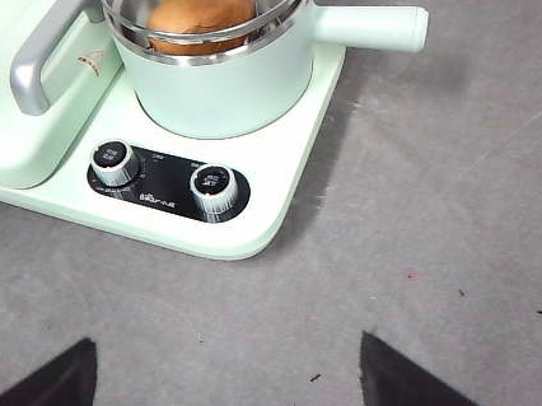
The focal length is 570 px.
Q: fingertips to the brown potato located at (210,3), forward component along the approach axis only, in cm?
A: Approximately 34.4 cm.
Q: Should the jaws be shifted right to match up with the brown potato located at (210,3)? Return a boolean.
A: False
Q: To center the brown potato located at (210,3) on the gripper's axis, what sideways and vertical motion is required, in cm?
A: 1.1 cm to the left, then 6.7 cm up.
